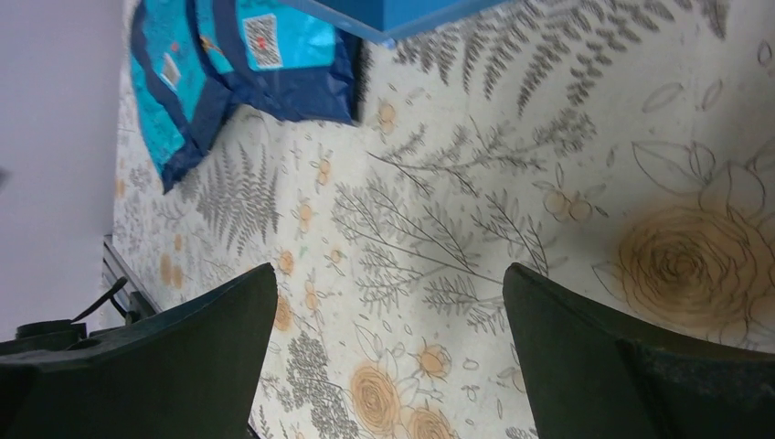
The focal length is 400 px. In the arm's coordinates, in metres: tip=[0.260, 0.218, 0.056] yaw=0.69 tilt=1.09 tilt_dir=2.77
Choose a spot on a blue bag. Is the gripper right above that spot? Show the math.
Blue bag: at (281, 55)
Spot straight below the gripper: (464, 263)
Offset right in the image ≈ -0.103 m
Offset up in the image ≈ 0.120 m
Image right, in the arm's axes = (cos(yaw), sin(yaw)) = (cos(0.69), sin(0.69)) = (0.771, 0.637)
Image up, in the arm's axes = (-sin(yaw), cos(yaw)) = (-0.637, 0.771)
Move = offset right * image right + offset up * image up = -0.103 * (0.771, 0.637) + 0.120 * (-0.637, 0.771) = (-0.156, 0.027) m
New position = tip + move = (0.260, 0.218) + (-0.156, 0.027) = (0.104, 0.245) m
Length of the move = sqrt((-0.156)^2 + 0.027^2) = 0.158 m
Lined up (within 0.02 m)? 0.158 >= 0.02, so no
